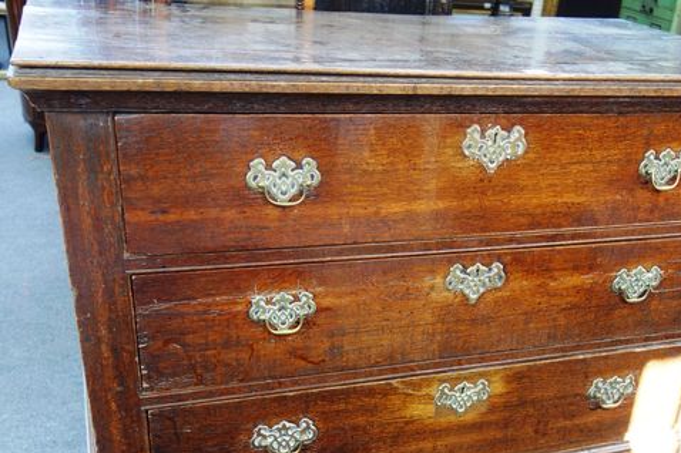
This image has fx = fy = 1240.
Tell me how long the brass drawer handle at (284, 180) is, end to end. 9 cm.
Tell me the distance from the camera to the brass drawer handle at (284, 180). 158 cm.
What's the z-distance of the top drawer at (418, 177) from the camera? 164 cm.
